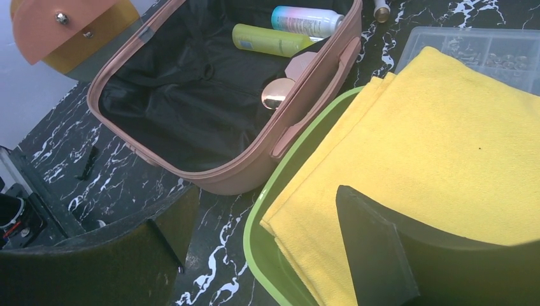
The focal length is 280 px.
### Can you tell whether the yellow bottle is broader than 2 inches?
No.

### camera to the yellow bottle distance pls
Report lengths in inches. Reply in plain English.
The estimated depth of the yellow bottle from the camera is 19.9 inches.

